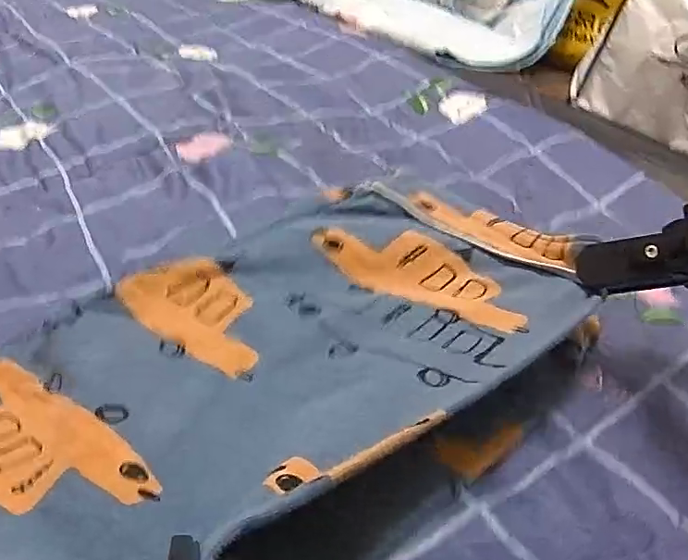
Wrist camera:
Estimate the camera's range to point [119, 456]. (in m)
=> 0.201
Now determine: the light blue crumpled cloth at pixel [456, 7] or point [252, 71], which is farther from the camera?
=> light blue crumpled cloth at pixel [456, 7]
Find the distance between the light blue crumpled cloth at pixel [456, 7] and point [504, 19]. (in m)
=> 0.092
